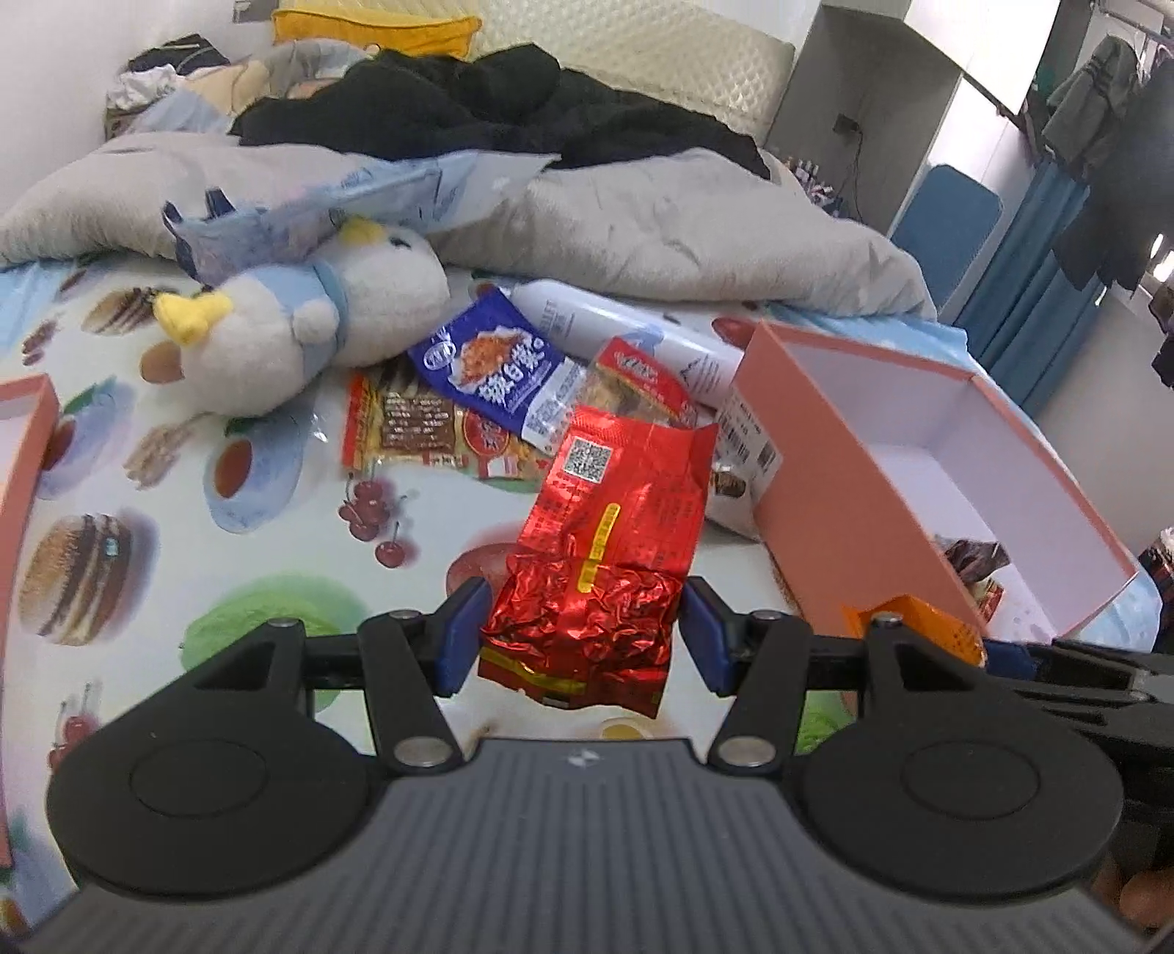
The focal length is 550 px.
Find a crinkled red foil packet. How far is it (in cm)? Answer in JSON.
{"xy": [585, 610], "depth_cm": 14.3}
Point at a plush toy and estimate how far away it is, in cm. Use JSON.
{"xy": [254, 339], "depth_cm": 28.8}
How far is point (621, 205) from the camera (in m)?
0.652
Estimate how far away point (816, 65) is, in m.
1.589
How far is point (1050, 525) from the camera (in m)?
0.411
